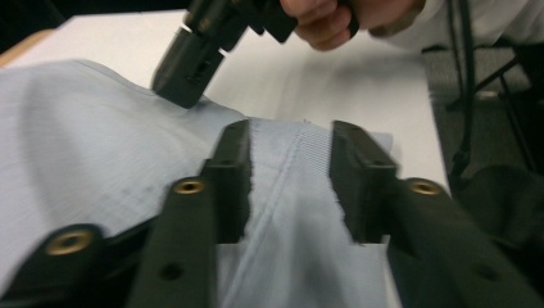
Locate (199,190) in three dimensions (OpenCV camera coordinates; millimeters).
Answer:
(-19, 10, 75)

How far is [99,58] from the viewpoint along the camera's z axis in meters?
0.34

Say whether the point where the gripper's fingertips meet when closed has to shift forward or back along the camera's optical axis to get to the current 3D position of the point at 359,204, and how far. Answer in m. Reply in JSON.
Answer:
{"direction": "back", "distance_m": 0.031}

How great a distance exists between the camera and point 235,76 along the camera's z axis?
0.890 ft

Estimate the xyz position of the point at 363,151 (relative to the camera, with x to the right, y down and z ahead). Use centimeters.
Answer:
(2.8, 0.0, 8.4)

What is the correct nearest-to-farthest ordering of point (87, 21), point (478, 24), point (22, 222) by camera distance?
point (22, 222) < point (478, 24) < point (87, 21)

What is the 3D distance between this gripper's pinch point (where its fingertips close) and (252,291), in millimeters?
71

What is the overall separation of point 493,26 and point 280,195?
0.704 feet

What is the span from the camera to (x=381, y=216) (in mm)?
82

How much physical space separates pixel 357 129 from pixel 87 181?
0.19m

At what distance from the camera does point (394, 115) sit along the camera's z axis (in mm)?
207

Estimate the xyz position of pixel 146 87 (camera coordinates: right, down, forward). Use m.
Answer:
(-0.124, -0.066, 0.277)

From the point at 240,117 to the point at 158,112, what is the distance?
0.07 meters

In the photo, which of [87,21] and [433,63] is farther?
[433,63]

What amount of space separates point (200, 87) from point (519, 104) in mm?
1326

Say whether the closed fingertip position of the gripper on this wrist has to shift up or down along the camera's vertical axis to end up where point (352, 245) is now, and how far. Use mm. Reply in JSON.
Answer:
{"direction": "down", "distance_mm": 41}

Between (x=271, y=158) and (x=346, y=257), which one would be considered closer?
(x=346, y=257)

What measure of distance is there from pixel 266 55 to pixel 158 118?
0.421 ft

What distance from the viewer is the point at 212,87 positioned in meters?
0.27

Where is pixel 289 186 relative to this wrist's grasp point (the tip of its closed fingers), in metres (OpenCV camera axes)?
(0.001, 0.014, 0.062)

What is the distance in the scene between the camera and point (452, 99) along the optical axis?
42.08 inches

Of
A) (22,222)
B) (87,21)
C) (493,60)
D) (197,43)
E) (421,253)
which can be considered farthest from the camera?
(493,60)

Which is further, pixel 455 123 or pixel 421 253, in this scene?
pixel 455 123

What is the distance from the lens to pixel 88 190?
0.19 meters

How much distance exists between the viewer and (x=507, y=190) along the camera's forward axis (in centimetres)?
25.4

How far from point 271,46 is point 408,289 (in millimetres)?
278

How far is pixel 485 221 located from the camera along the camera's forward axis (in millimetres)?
241
